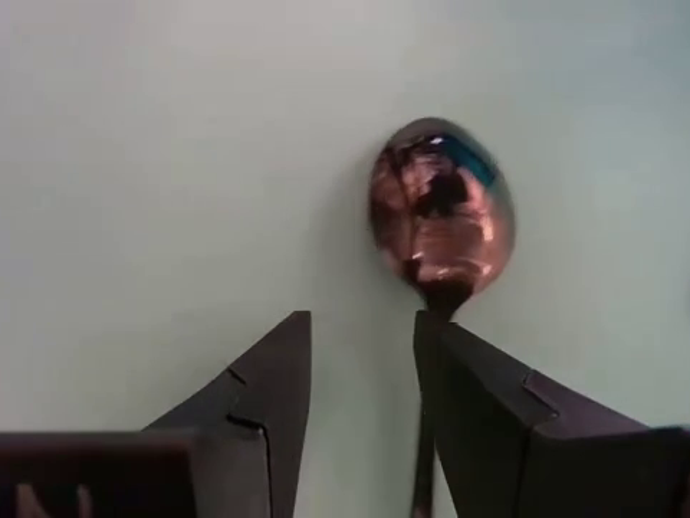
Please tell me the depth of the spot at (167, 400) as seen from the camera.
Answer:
approximately 11.2 cm
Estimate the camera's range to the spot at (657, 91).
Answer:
approximately 14.6 cm
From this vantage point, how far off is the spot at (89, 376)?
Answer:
approximately 11.2 cm
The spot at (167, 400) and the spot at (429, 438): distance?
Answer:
approximately 6.4 cm
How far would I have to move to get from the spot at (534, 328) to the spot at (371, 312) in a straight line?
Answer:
approximately 4.4 cm
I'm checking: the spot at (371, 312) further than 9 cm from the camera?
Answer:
yep
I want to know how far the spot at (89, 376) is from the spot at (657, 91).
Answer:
approximately 18.0 cm
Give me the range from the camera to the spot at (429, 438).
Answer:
approximately 11.6 cm
